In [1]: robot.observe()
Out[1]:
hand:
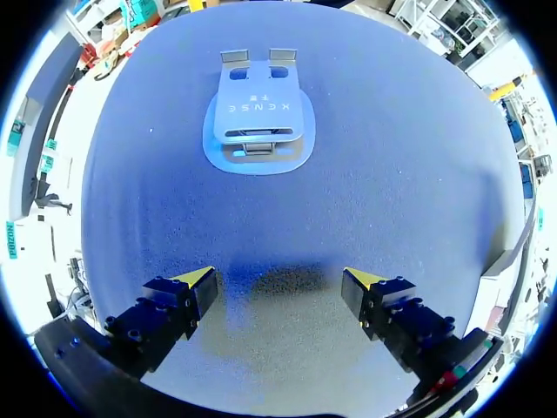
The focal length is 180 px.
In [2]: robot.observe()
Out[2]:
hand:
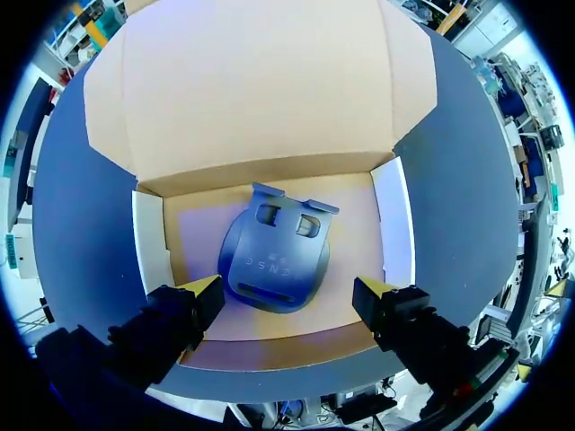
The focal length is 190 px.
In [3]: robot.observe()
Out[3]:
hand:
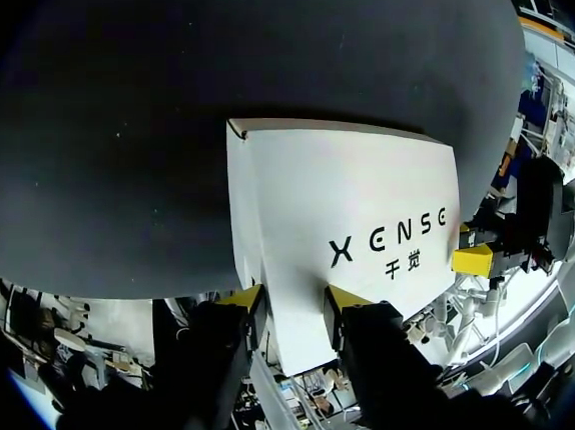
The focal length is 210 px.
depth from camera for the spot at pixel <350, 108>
5.5 inches.
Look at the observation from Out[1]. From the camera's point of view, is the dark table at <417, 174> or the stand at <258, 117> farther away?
The dark table.
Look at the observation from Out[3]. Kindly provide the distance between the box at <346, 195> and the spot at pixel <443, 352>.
203.5 inches.
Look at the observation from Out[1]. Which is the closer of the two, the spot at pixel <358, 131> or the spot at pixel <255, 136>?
The spot at pixel <255, 136>.
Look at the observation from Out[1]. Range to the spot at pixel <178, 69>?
4.9 inches.
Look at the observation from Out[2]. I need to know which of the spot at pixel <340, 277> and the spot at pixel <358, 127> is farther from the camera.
The spot at pixel <340, 277>.
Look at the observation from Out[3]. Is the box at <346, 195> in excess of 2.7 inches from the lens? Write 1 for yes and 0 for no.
1
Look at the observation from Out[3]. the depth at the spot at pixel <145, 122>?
3.9 inches.
